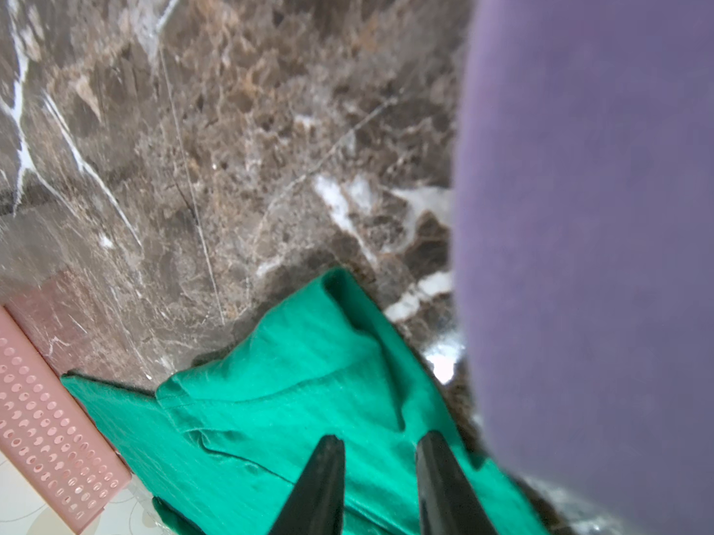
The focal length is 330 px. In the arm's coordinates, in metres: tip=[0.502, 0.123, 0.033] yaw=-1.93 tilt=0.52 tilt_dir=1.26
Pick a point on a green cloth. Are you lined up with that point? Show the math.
Green cloth: at (218, 442)
Spot straight below the gripper: (400, 418)
Gap right in the picture ≈ -0.117 m
Gap up in the picture ≈ -0.090 m
Picture right, in the arm's axes = (cos(yaw), sin(yaw)) = (cos(-1.93), sin(-1.93)) = (-0.352, -0.936)
Picture up, in the arm's axes = (-sin(yaw), cos(yaw)) = (0.936, -0.352)
Move = gap right * picture right + gap up * picture up = -0.117 * (-0.352, -0.936) + (-0.090) * (0.936, -0.352) = (-0.043, 0.141) m
Target = tip + move = (0.502, 0.123) + (-0.043, 0.141) = (0.459, 0.264) m
Length of the move = sqrt((-0.043)^2 + 0.141^2) = 0.147 m
Lined up (within 0.02 m)? 0.147 >= 0.02, so no
